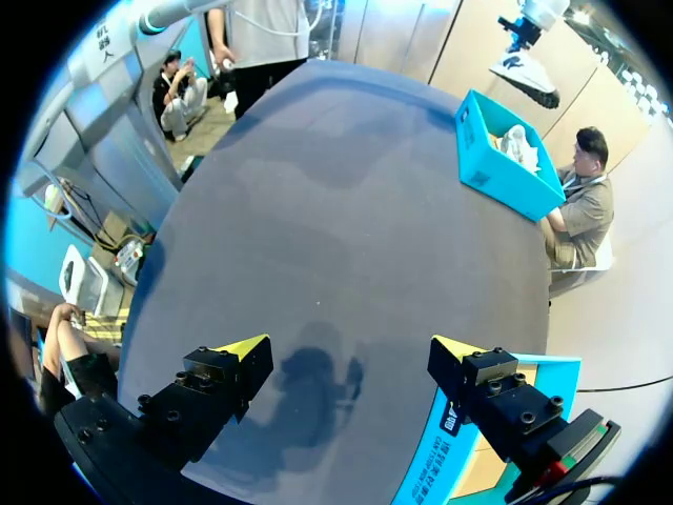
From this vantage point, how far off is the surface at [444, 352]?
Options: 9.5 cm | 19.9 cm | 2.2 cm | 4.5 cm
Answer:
9.5 cm
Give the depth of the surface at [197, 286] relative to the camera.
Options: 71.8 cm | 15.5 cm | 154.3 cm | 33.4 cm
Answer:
33.4 cm
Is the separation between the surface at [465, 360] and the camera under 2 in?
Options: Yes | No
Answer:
No
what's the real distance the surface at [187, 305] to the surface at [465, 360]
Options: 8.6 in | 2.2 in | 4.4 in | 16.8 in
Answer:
16.8 in
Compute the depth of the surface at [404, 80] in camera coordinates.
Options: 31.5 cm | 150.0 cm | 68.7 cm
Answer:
68.7 cm
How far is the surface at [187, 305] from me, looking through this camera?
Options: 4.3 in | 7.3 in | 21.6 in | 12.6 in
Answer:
12.6 in
